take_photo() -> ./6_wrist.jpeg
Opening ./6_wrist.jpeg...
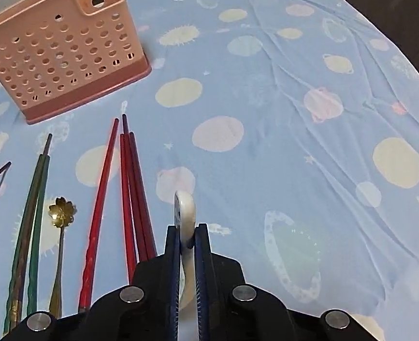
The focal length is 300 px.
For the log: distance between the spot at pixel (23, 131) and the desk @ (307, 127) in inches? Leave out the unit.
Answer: 13.5
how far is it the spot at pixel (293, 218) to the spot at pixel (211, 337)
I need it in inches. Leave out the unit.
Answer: 6.6
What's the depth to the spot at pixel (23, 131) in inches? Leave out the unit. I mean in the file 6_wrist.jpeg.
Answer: 13.3
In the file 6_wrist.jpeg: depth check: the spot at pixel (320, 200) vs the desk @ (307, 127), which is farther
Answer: desk @ (307, 127)
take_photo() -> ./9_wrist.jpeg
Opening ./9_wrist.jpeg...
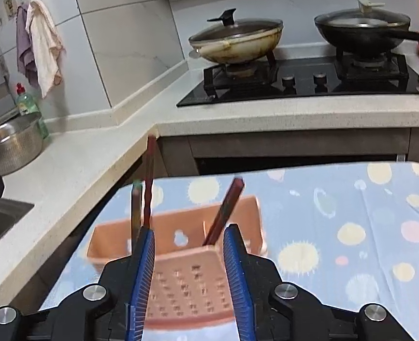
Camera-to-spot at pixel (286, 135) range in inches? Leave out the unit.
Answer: 28.2
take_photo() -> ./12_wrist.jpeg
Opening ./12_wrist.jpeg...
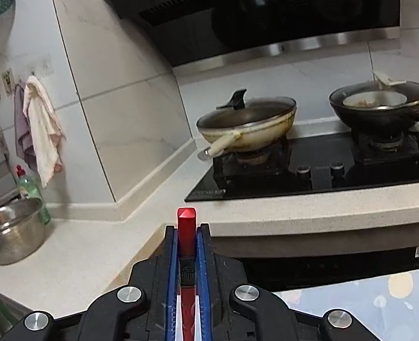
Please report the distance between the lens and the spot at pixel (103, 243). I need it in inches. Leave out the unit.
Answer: 28.6
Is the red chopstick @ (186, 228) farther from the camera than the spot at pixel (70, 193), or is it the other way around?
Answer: spot at pixel (70, 193)
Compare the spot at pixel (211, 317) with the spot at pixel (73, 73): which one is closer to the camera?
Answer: spot at pixel (211, 317)
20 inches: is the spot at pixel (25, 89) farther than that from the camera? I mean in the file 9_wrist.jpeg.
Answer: yes
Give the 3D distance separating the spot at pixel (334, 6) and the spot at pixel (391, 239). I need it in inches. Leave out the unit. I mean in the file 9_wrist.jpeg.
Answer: 37.9
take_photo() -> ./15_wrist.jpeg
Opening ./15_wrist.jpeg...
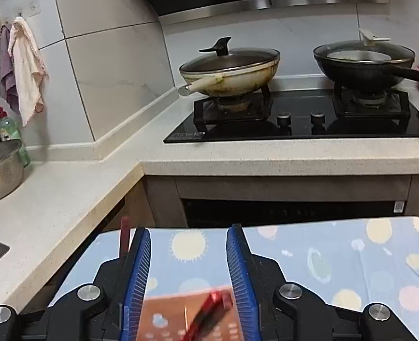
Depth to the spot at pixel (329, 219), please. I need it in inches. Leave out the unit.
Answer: 27.5
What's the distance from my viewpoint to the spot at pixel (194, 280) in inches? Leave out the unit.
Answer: 18.0
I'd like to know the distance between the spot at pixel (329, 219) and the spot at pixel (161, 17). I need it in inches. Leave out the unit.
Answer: 37.4
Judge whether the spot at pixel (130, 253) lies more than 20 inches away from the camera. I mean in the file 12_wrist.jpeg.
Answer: yes
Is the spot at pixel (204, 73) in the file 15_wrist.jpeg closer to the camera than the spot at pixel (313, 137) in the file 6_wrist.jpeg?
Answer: no
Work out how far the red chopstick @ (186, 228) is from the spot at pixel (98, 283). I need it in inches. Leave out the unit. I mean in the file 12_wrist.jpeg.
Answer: 21.7
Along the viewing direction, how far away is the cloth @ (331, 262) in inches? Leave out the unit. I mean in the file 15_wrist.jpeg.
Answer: 17.2
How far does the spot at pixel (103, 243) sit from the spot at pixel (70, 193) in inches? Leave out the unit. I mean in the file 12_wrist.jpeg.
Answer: 9.6
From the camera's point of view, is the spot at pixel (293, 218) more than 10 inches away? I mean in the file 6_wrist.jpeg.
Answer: no
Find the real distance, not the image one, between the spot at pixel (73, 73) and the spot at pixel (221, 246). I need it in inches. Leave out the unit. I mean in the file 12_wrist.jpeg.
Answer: 23.2
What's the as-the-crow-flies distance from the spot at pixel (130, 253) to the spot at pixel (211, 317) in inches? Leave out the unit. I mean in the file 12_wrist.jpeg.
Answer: 24.9
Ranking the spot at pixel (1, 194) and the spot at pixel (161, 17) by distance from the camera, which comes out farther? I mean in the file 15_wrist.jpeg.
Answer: spot at pixel (161, 17)
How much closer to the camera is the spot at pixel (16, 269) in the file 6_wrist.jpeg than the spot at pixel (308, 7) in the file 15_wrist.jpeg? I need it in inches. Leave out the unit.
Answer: 28.7
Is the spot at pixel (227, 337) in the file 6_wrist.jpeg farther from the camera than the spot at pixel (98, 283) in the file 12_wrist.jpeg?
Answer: no
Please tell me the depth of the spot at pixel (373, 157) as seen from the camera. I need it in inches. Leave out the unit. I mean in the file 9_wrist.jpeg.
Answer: 26.5
